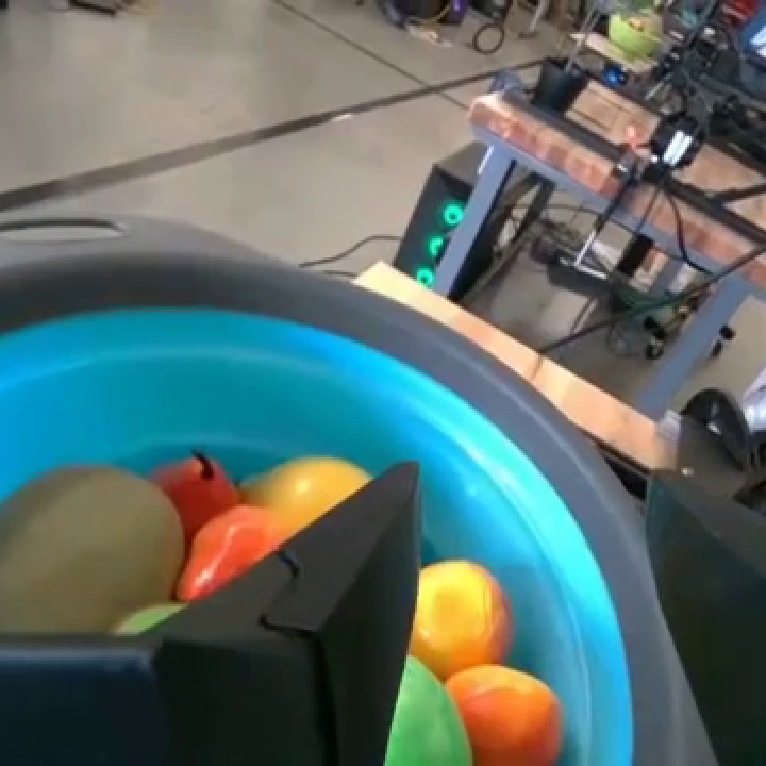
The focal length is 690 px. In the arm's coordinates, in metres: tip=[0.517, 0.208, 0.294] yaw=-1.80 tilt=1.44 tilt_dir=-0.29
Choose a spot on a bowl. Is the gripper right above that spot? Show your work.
Bowl: at (215, 384)
Spot straight below the gripper: (409, 726)
Error right in the image ≈ -0.071 m
Error up in the image ≈ 0.103 m
Image right, in the arm's axes = (cos(yaw), sin(yaw)) = (cos(-1.80), sin(-1.80)) = (-0.227, -0.974)
Image up, in the arm's axes = (-sin(yaw), cos(yaw)) = (0.974, -0.227)
Move = error right * image right + error up * image up = -0.071 * (-0.227, -0.974) + 0.103 * (0.974, -0.227) = (0.116, 0.046) m
Target = tip + move = (0.517, 0.208) + (0.116, 0.046) = (0.633, 0.254) m
Length of the move = sqrt(0.116^2 + 0.046^2) = 0.125 m
Lined up (within 0.02 m)? 0.125 >= 0.02, so no
